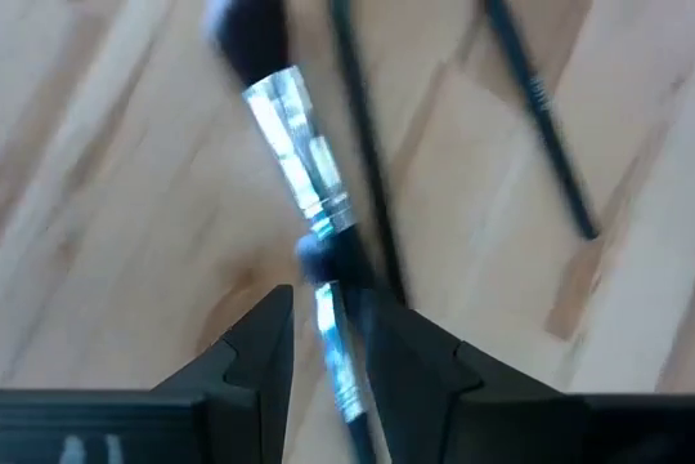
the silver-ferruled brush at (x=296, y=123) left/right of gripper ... Left.
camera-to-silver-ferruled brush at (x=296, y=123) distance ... 10.2 centimetres.
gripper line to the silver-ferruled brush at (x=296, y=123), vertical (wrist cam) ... Up by 4.7 centimetres.
